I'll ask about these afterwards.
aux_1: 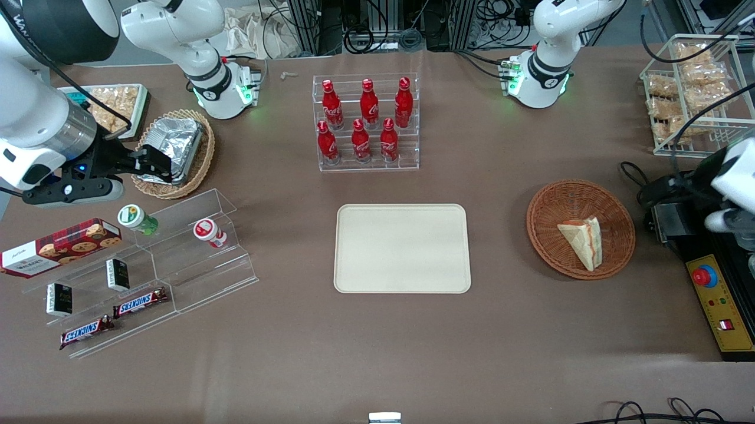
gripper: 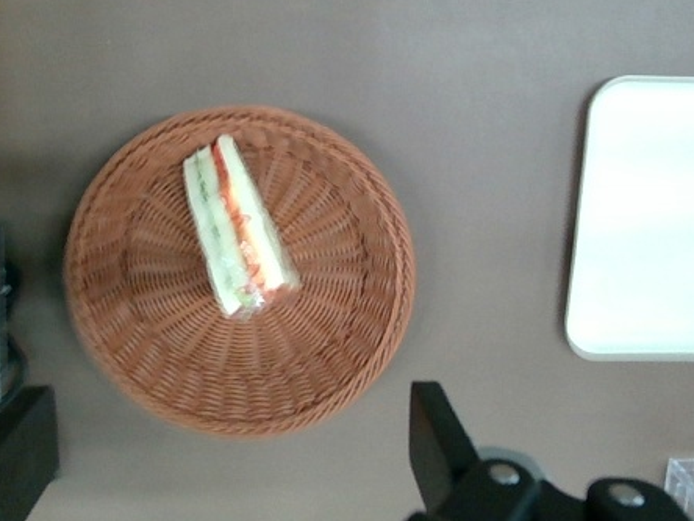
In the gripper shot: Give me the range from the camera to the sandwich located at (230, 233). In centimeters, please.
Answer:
45.5
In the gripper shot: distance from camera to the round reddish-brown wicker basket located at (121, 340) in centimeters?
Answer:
54.1
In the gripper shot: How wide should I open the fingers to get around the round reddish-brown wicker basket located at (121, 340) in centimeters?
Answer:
29.5
